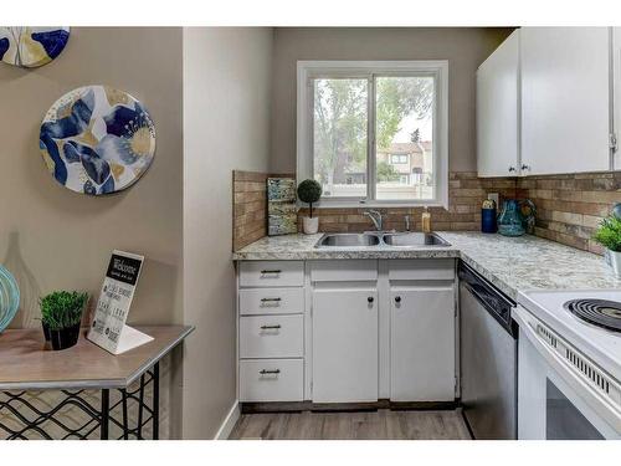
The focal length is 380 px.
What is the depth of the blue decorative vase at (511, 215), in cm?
263.9
